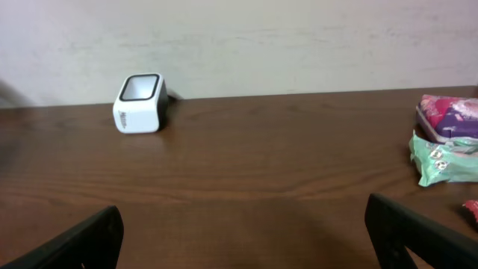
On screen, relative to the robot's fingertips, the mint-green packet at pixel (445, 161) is higher.
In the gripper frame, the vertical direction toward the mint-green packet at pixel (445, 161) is down.
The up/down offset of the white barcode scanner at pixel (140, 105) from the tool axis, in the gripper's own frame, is 7.1 cm down.
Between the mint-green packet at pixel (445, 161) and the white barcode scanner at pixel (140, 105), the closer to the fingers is the mint-green packet.
